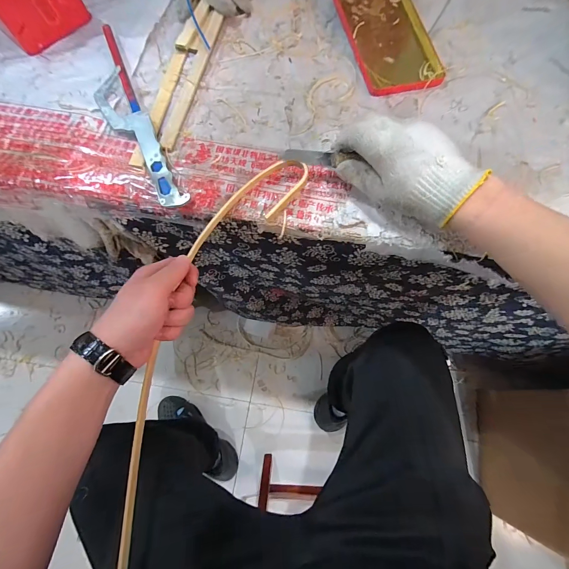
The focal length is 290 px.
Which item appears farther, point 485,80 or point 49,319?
point 49,319

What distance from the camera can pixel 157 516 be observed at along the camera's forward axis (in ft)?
1.344

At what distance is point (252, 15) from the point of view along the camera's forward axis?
18.46 inches

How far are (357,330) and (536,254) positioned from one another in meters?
0.761

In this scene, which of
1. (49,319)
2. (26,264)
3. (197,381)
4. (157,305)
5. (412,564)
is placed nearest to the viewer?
(157,305)

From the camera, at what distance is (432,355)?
47.2cm

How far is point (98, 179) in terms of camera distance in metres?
0.353

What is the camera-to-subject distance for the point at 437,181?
0.286m

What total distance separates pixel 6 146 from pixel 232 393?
31.74 inches

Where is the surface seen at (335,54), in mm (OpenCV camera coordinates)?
(76, -344, 440)

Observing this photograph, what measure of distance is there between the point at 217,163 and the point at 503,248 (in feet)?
1.061

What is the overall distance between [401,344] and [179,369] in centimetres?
76.5

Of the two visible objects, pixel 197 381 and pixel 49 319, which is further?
pixel 49 319

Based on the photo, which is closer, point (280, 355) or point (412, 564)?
point (412, 564)

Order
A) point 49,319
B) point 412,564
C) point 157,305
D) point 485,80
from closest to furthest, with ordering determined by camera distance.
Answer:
point 157,305 → point 412,564 → point 485,80 → point 49,319

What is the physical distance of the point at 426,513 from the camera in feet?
1.240

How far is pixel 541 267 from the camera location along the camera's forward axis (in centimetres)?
25.0

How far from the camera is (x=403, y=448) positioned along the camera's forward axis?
0.415 meters

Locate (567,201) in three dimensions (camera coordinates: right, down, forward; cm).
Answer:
(33.8, -9.8, 35.1)

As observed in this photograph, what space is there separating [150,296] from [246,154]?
0.221m

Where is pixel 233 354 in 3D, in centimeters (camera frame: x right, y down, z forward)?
(-17.1, 23.5, 99.0)

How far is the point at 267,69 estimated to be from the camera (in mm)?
429

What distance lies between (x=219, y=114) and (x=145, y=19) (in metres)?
0.231
